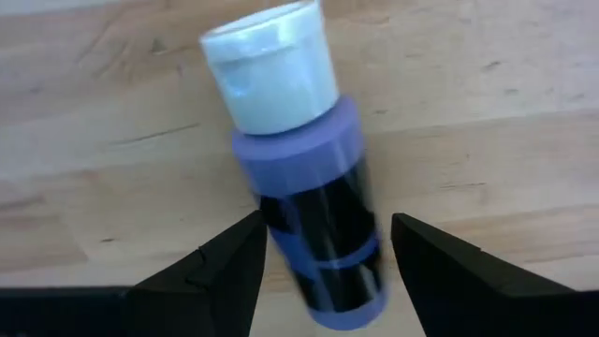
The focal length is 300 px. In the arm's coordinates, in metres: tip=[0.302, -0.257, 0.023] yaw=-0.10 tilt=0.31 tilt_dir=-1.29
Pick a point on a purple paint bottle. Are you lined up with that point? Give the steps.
Purple paint bottle: at (314, 200)
Going straight down, the gripper lands at: (330, 224)
Gap right in the picture ≈ -0.009 m
Gap up in the picture ≈ 0.027 m
Picture right, in the arm's axes = (cos(yaw), sin(yaw)) = (cos(-0.10), sin(-0.10)) = (0.995, -0.100)
Picture up, in the arm's axes = (-sin(yaw), cos(yaw)) = (0.100, 0.995)
Move = gap right · picture right + gap up · picture up = -0.009 · (0.995, -0.100) + 0.027 · (0.100, 0.995) = (-0.006, 0.028) m
New position = tip + move = (0.302, -0.257) + (-0.006, 0.028) = (0.296, -0.229) m
Length of the move = √((-0.006)² + 0.028²) = 0.029 m
Lined up (within 0.02 m)? 0.029 ≥ 0.02, so no
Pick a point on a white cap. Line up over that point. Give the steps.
White cap: at (272, 65)
Going straight down, the gripper lands at: (330, 224)
Gap right in the picture ≈ -0.017 m
Gap up in the picture ≈ 0.060 m
Picture right, in the arm's axes = (cos(yaw), sin(yaw)) = (cos(-0.10), sin(-0.10)) = (0.995, -0.100)
Picture up, in the arm's axes = (-sin(yaw), cos(yaw)) = (0.100, 0.995)
Move = gap right · picture right + gap up · picture up = -0.017 · (0.995, -0.100) + 0.060 · (0.100, 0.995) = (-0.011, 0.061) m
New position = tip + move = (0.302, -0.257) + (-0.011, 0.061) = (0.291, -0.196) m
Length of the move = √((-0.011)² + 0.061²) = 0.062 m
Lined up before moving (within 0.02 m)? 0.062 ≥ 0.02, so no
